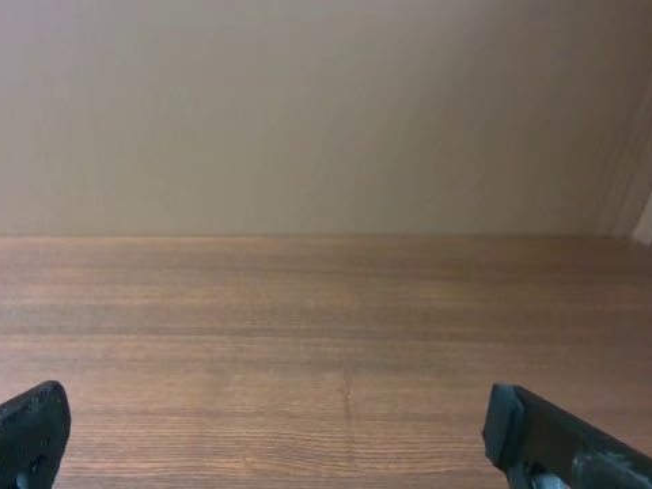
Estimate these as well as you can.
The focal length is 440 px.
Say whether the beige wall @ 261,122 sits closer to the lens than point 546,325 does.
Answer: no
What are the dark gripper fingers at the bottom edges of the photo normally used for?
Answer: Grasping and holding objects
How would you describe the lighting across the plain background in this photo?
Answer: The lighting is soft and somewhat dim, with the right side darker than the left.
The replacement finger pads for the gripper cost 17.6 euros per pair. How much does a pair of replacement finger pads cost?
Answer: 17.6 euros
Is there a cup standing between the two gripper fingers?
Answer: No, there isn't
